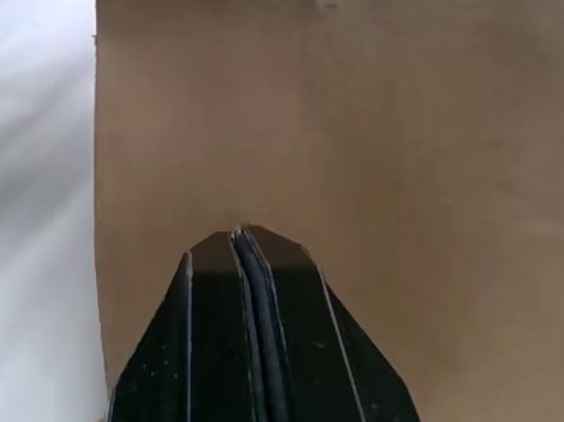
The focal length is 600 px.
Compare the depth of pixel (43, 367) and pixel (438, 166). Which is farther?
Pixel (43, 367)
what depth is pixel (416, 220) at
99 millimetres
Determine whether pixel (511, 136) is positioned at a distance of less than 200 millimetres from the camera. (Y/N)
Y
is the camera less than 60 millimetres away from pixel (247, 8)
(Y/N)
N
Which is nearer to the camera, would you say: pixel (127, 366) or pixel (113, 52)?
Pixel (127, 366)
